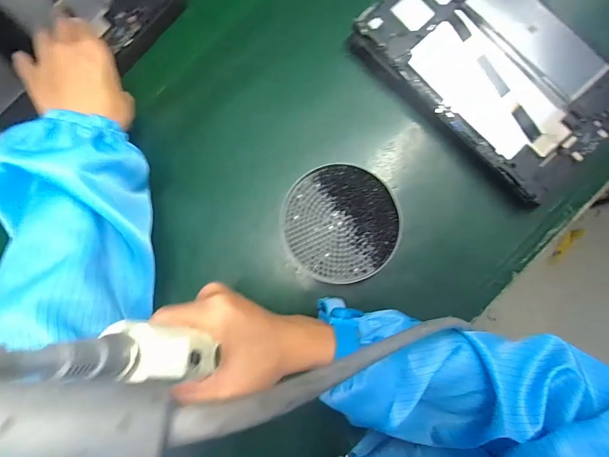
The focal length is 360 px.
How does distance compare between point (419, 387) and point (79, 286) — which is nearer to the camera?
point (79, 286)

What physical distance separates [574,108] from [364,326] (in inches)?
11.03

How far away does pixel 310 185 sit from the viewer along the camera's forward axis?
356 mm

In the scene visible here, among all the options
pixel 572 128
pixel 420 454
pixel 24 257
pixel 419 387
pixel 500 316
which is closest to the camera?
pixel 24 257

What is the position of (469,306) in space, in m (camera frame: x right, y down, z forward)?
(0.158, 0.075, 0.343)

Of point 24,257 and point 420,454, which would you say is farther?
point 420,454

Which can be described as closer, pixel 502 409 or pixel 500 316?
pixel 502 409

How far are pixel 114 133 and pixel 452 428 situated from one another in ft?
1.267

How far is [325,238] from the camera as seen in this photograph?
35.4cm

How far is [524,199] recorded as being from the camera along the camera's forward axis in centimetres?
32.6

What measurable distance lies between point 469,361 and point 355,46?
307 mm

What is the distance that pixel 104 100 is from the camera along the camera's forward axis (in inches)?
12.10

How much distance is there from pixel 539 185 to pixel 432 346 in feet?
0.582

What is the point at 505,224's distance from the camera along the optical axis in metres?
0.339

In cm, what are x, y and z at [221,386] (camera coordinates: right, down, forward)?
(-5.2, 10.0, 22.7)

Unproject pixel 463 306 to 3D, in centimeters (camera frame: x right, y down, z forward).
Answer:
(15.4, 7.5, 34.6)

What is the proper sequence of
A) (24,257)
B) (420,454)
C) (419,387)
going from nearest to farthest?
1. (24,257)
2. (419,387)
3. (420,454)

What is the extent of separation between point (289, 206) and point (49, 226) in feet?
0.646

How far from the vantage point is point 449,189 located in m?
0.351

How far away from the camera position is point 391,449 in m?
0.370

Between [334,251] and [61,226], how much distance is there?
226mm

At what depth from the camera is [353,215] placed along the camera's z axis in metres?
0.350

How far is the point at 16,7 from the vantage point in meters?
0.377
